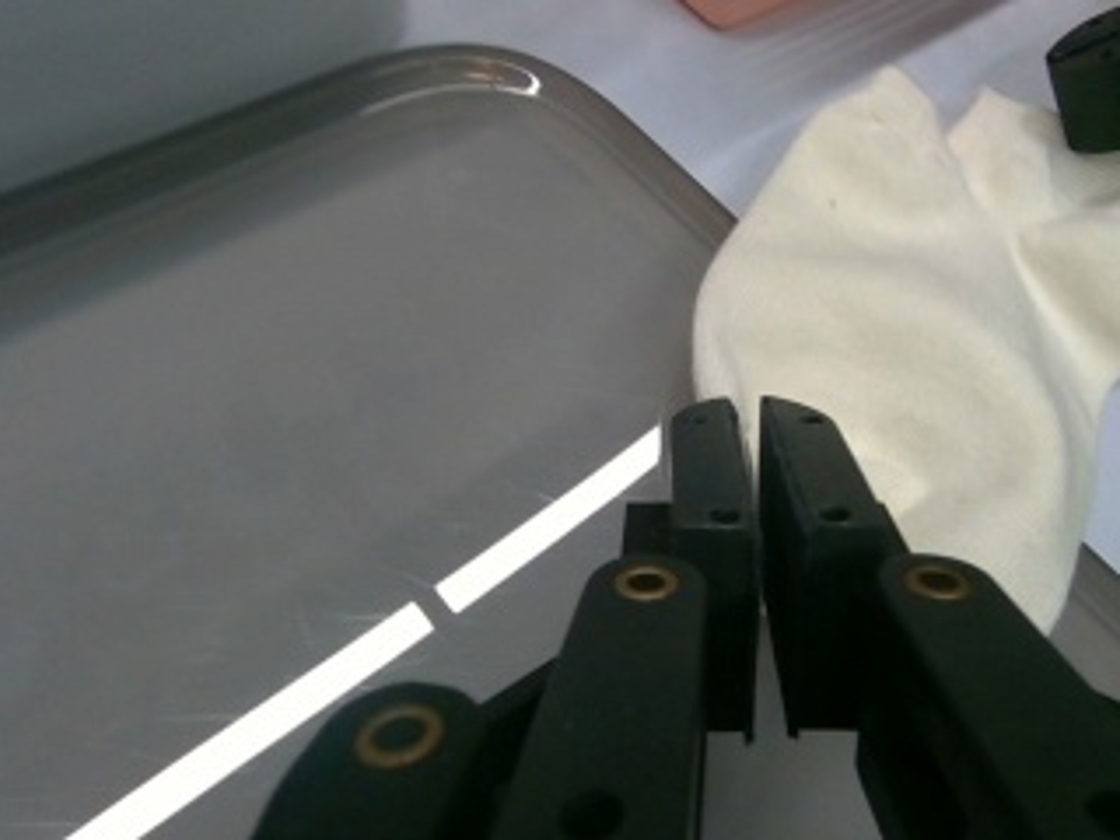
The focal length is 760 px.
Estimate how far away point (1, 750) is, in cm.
9.1
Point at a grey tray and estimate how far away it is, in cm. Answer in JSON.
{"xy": [306, 337], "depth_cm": 12.4}
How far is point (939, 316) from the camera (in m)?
0.12
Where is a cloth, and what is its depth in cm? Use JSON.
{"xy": [957, 274], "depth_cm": 13.3}
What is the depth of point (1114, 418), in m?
0.15
